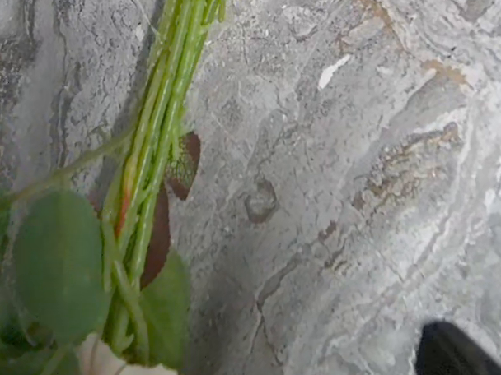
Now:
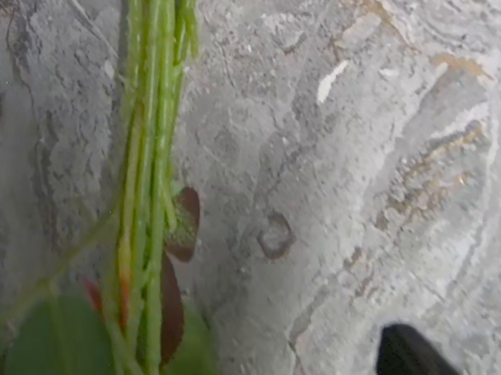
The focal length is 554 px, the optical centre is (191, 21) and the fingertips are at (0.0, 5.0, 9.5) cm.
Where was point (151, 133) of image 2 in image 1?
[171, 76]
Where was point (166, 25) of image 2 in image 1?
out of view
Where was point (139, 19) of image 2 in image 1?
out of view
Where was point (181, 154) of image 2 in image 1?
[191, 112]
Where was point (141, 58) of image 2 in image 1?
[173, 15]
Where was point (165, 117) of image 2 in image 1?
[186, 65]
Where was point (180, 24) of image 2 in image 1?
out of view
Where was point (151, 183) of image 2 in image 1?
[163, 119]
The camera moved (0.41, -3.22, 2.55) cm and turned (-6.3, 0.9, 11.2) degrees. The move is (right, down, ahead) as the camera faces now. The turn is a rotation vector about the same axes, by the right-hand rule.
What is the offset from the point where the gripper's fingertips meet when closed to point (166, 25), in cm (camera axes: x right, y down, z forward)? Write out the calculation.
In image 1: out of view, so can't triangulate
Estimated depth ≈ 17.5 cm
Right of the camera = (x - centre x) × depth / focal length = (166 - 191) × 17.5 / 554 = -0.8 cm
Down from the camera = (y - centre y) × depth / focal length = (25 - 21) × 17.5 / 554 = 0.1 cm
From the fingertips = (right, down, depth) - fingertips = (-0.8, 0.1, 17.5) - (0.0, 5.0, 9.5) = (-0.8, -4.9, 8.0) cm
Between the fingers? no
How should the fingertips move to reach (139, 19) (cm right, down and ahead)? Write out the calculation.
In image 1: out of view, so can't triangulate
Estimated depth ≈ 17.8 cm
Right of the camera = (x - centre x) × depth / focal length = (139 - 191) × 17.8 / 554 = -1.7 cm
Down from the camera = (y - centre y) × depth / focal length = (19 - 21) × 17.8 / 554 = -0.1 cm
From the fingertips = (right, down, depth) - fingertips = (-1.7, -0.1, 17.8) - (0.0, 5.0, 9.5) = (-1.7, -5.1, 8.3) cm
Between the fingers? no
